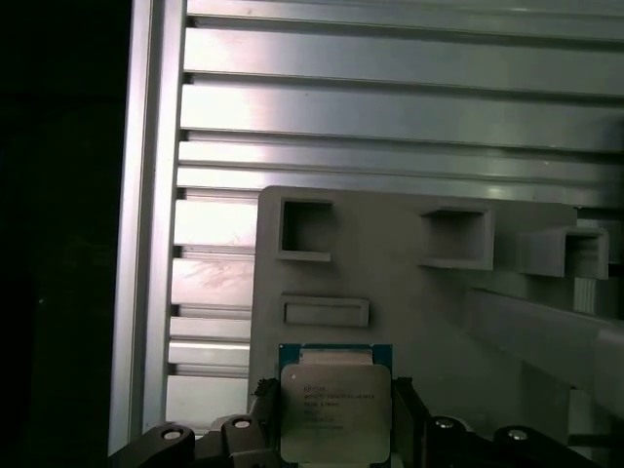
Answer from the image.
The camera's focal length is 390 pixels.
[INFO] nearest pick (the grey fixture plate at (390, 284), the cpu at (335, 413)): The cpu
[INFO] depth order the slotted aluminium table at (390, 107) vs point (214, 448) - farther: The slotted aluminium table at (390, 107)
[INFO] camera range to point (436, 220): 258 mm
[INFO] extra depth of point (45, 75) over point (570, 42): 797 mm
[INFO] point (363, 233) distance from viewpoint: 258 mm
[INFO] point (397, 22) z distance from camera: 267 mm
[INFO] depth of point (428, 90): 267 mm
